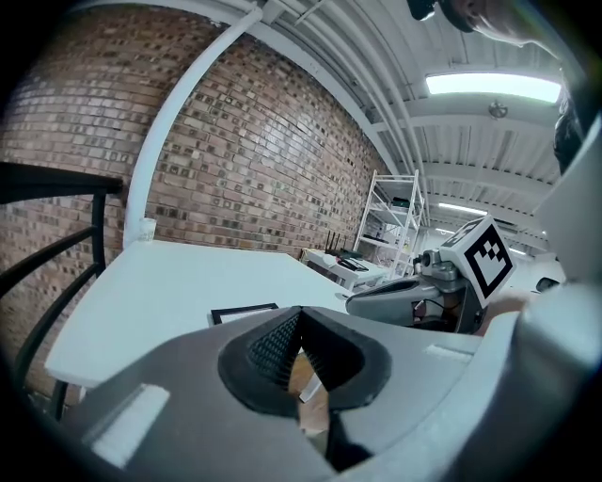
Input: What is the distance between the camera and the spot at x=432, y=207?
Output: around 395.8 cm
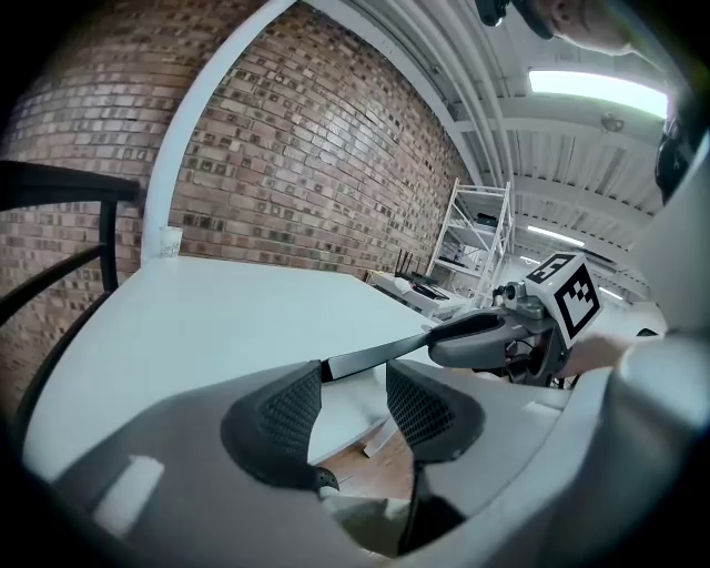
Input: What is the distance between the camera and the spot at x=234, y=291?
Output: around 32.8 cm
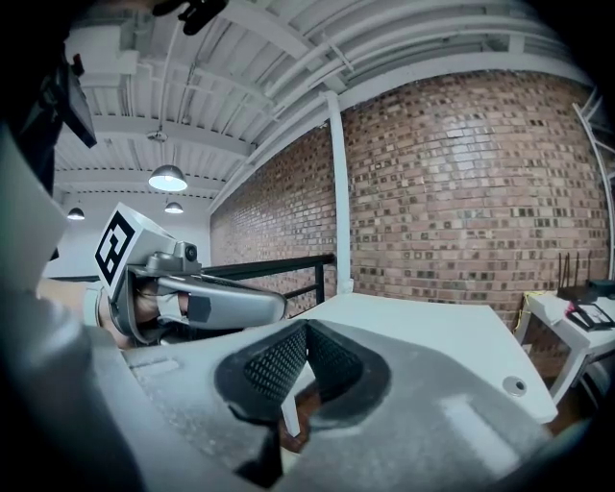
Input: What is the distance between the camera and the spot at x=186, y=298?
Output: around 8.4 cm
